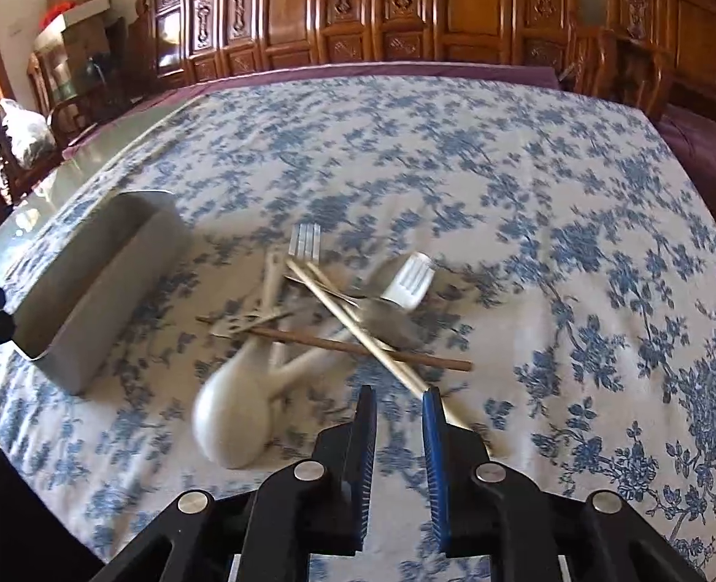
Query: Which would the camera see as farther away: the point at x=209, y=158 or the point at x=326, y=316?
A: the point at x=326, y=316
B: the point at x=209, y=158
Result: B
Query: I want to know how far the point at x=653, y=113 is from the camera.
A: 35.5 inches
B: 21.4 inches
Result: B
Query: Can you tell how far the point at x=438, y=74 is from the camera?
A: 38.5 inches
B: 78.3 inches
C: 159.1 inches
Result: A
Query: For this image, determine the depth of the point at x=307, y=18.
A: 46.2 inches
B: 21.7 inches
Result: A
